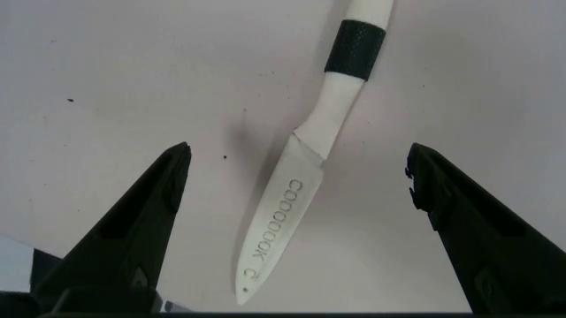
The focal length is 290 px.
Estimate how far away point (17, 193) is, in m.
0.178
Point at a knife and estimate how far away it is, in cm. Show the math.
Location: (295, 180)
Edges: (288, 139), (326, 156)
Span in pixels = sqrt((326 - 288)^2 + (156 - 139)^2) = 42 px
Real span: about 2.5 cm
Depth = focal length * real span / span in pixels = 290 * 2.5 / 42 = 17.3 cm
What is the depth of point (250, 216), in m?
0.185
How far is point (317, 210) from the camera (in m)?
0.185
